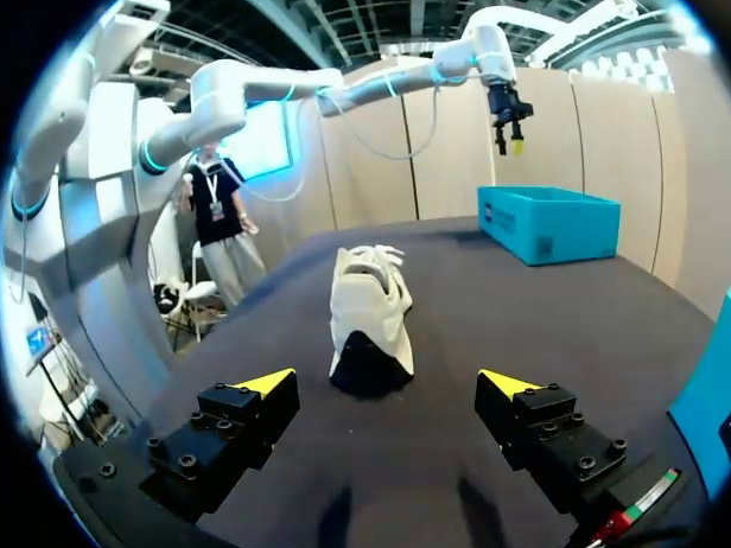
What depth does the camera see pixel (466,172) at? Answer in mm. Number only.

1664

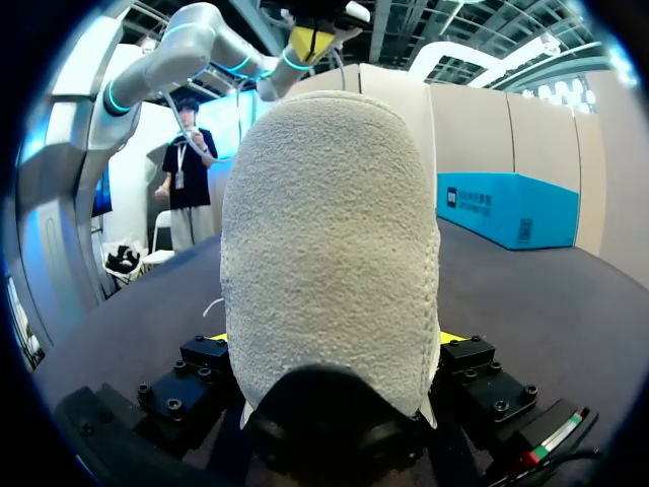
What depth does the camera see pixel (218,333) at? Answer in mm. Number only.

144

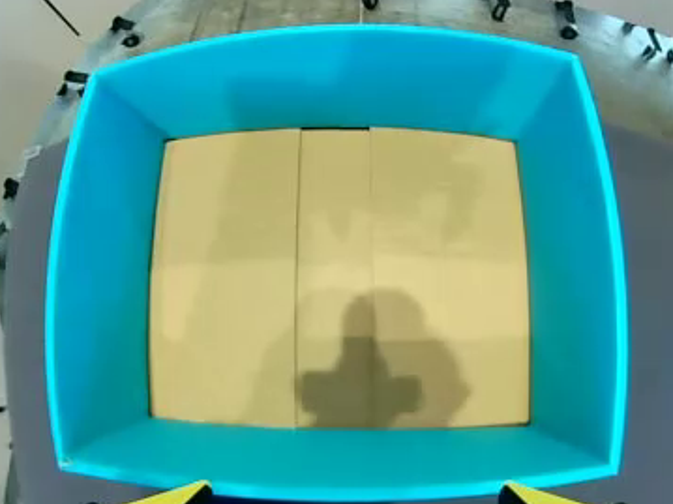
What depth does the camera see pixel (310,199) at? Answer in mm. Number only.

363

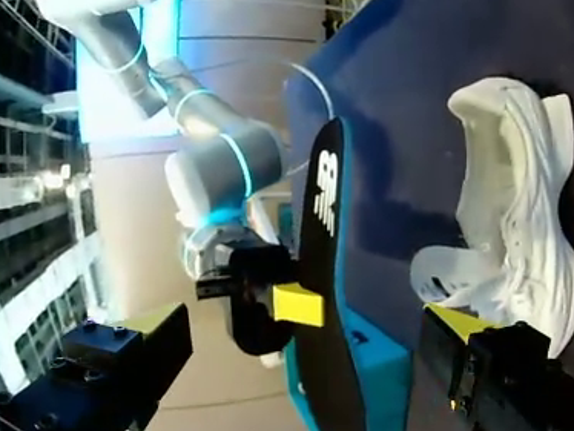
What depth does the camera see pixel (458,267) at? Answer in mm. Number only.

241

